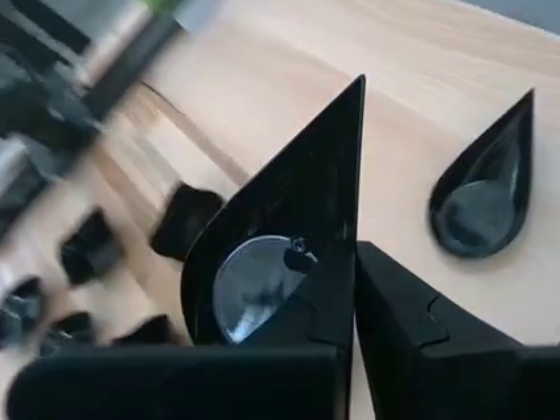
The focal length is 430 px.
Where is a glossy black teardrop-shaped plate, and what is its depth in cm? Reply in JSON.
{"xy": [484, 188], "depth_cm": 23.1}
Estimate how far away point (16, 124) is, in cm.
63.1
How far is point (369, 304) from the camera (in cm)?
8.3
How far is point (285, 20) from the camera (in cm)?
39.1
